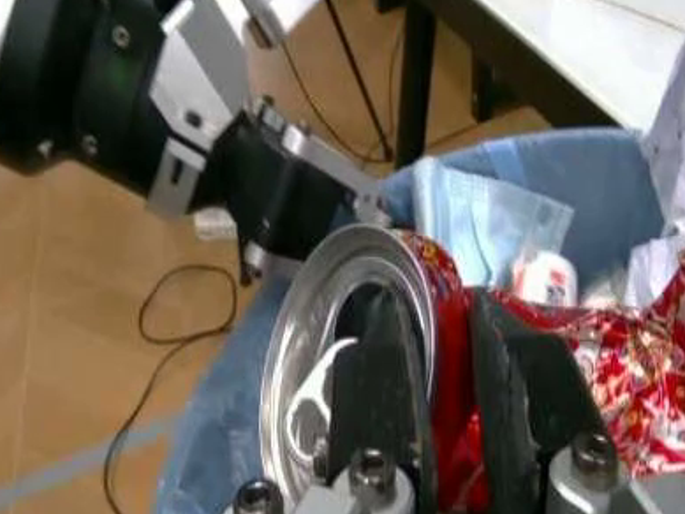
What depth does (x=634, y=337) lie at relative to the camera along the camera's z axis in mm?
132

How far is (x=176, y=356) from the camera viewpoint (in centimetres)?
142.8

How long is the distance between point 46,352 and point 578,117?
4.857ft

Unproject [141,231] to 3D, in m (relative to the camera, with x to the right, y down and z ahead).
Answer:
(-0.608, -0.056, 1.785)

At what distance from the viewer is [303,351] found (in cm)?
14.7

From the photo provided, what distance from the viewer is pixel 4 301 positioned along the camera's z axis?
166.2 cm

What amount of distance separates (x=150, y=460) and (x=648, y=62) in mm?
1150

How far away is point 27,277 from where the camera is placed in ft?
5.671

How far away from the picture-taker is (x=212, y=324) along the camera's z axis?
4.857 feet

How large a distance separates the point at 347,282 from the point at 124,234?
1.775 metres

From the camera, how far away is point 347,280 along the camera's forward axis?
0.479ft

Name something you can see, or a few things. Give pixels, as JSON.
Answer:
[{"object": "crushed red can", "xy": [592, 359]}]

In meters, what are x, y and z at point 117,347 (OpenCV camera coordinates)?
(-0.574, 0.175, 1.482)

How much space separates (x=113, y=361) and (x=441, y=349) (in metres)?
1.456

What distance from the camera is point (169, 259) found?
66.19 inches
